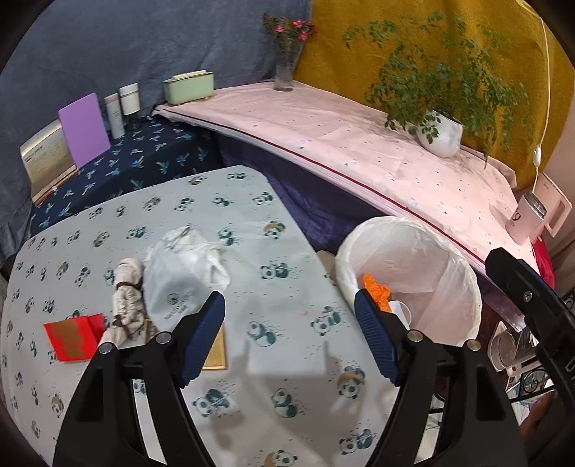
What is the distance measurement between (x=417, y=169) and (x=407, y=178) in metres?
0.085

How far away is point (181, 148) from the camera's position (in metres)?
0.629

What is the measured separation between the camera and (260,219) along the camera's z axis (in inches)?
13.44

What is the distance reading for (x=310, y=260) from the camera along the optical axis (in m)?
0.295

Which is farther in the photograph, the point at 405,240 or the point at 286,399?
the point at 405,240

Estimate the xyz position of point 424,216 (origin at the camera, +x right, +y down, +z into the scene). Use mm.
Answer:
(241, -29, 337)

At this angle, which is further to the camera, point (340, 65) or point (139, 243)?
point (340, 65)

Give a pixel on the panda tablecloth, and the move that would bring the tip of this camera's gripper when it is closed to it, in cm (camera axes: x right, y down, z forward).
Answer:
(287, 387), offset (0.0, 11.9, 5.1)

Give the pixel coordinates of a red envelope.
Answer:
[72, 336]

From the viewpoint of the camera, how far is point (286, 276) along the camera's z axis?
274 millimetres

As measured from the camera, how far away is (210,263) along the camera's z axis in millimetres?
246

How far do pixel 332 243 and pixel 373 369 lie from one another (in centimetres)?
57.1

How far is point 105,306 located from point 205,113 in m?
0.593

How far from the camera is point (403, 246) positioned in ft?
1.245

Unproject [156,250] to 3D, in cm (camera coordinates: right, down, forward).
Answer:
(-15.3, 2.0, 22.4)

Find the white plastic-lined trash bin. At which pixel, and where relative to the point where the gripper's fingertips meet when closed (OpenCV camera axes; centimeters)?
[410, 259], offset (24.1, 1.6, 25.7)

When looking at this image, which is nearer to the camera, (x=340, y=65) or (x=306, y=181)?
(x=306, y=181)

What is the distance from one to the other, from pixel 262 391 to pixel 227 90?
1.075 metres

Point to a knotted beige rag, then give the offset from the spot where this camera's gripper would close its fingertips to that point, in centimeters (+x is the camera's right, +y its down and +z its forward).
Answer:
(125,301), offset (-18.0, 4.1, 5.8)

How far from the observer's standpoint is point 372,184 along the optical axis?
1.237 ft

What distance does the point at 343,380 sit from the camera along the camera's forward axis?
188 mm

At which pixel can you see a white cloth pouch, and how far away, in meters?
(176,283), 0.208 meters
